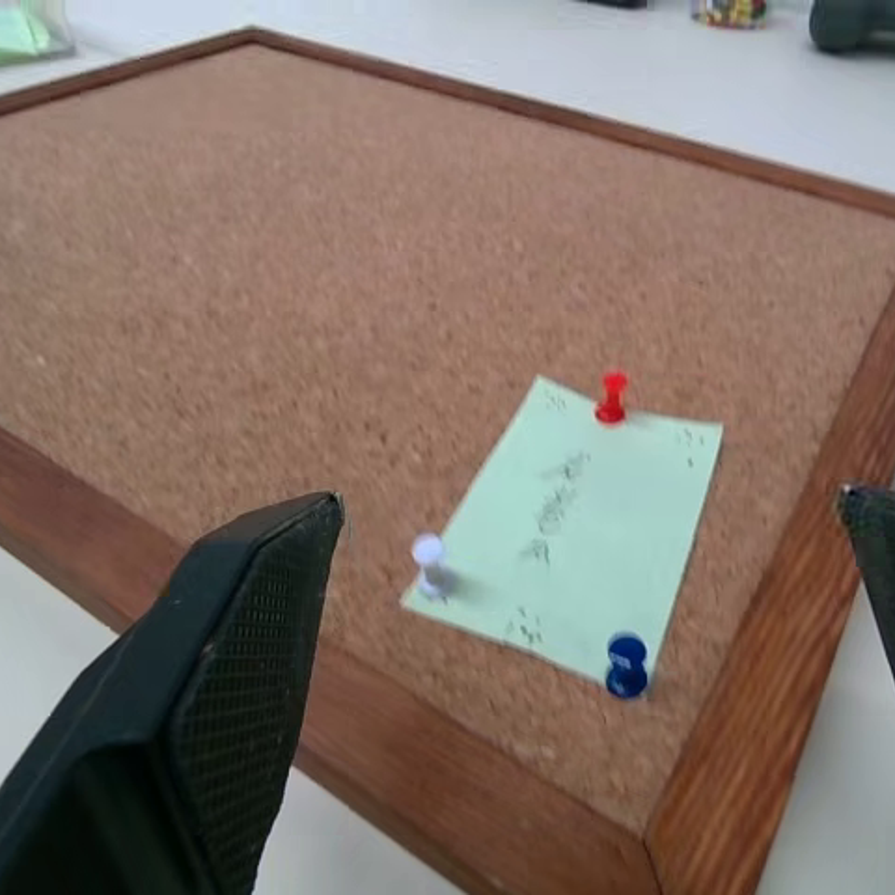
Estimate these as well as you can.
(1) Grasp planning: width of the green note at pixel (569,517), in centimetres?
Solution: 5.1 centimetres.
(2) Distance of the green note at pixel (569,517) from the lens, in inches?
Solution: 6.4 inches.
